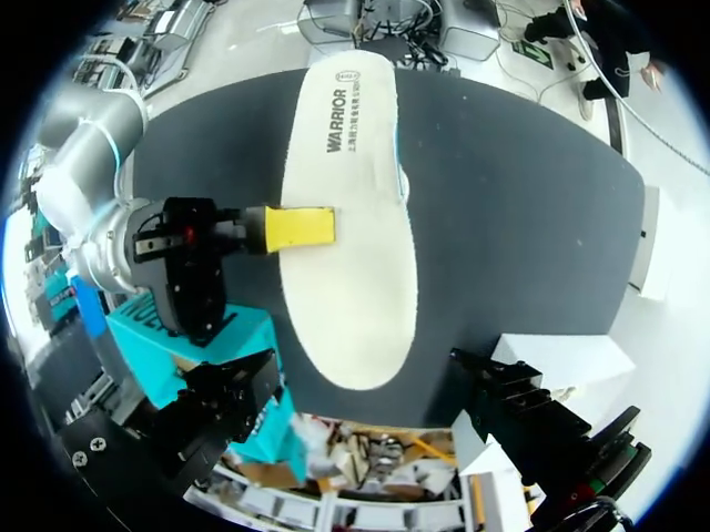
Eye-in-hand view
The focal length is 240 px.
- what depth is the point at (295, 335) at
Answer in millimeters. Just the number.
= 390
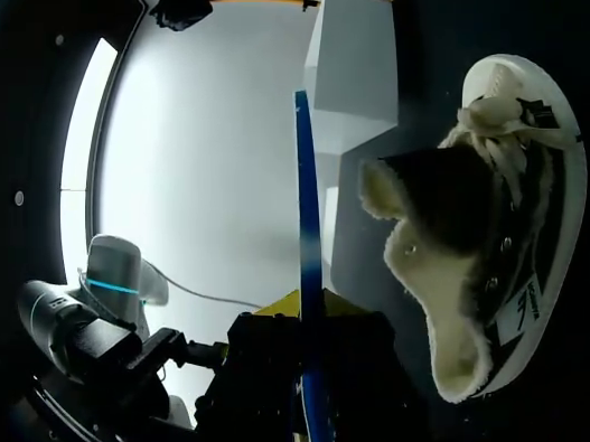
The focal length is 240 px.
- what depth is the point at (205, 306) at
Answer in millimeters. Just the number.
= 1570
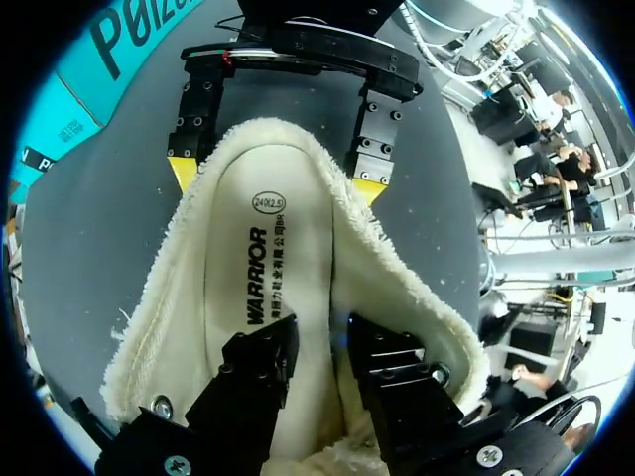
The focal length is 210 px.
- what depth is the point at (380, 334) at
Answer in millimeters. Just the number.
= 81
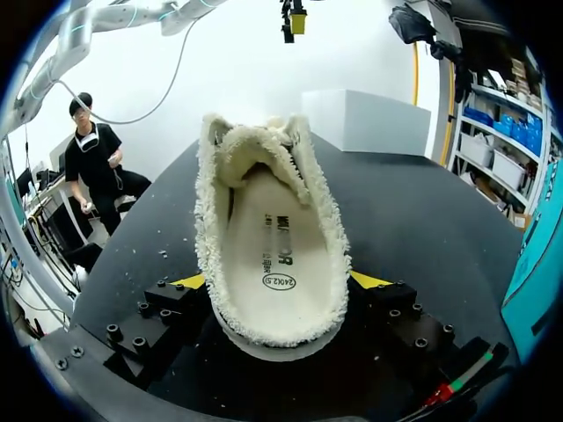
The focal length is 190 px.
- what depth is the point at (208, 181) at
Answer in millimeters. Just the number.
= 93
